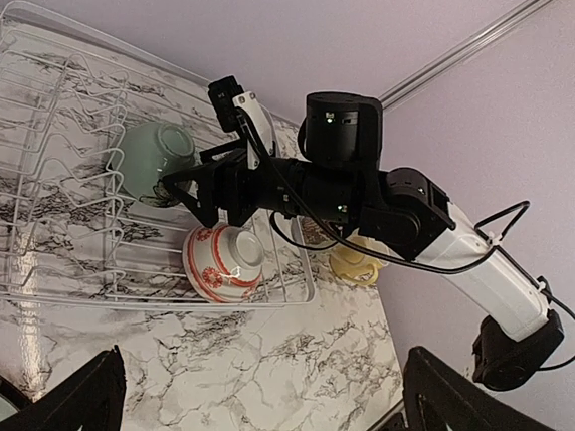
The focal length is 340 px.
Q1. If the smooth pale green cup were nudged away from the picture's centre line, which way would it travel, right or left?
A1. left

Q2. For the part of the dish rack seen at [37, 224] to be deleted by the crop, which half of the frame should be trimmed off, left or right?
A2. left

